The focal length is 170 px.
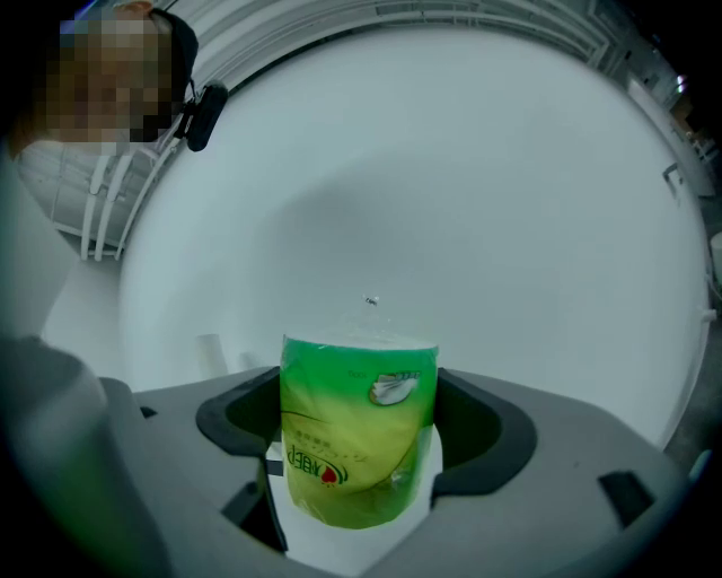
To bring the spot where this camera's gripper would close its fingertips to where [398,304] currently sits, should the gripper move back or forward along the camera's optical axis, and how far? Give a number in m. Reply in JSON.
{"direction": "forward", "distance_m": 0.074}

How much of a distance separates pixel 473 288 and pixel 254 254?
29.8cm

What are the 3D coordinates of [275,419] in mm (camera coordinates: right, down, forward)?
(-37, 62, 62)

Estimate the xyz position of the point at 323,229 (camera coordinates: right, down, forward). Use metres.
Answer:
(-0.043, -0.072, 0.212)

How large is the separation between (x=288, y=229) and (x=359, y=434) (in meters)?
0.242

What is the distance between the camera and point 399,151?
7.83 inches

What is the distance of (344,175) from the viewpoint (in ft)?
0.703

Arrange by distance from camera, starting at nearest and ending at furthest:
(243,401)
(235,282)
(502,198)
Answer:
(243,401), (502,198), (235,282)

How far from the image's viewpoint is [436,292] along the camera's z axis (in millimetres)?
172

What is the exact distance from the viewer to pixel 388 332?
180mm

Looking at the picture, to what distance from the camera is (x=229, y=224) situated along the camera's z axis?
0.263m

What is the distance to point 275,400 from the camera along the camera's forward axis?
0.204 feet

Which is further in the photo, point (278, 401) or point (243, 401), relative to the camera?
point (278, 401)

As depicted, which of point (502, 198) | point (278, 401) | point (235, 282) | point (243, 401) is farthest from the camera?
point (235, 282)

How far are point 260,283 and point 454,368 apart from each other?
272mm

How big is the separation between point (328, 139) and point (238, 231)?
0.723ft

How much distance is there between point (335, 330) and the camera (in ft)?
0.636

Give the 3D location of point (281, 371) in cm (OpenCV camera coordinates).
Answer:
(-3.2, 3.7, 6.4)

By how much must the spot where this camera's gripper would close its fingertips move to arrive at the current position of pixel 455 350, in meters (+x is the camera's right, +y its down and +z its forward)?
(0.113, 0.017, 0.054)

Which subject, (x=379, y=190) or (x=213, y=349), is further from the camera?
(x=213, y=349)

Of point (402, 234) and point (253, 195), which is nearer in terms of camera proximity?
point (402, 234)

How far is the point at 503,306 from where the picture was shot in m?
0.152

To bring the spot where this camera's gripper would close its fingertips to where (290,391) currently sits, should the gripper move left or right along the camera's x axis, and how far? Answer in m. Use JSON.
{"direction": "left", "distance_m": 0.019}

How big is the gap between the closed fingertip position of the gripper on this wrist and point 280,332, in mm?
143

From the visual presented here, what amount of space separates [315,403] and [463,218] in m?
0.219

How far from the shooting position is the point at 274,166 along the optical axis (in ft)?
0.829

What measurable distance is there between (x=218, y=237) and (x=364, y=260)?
0.955ft
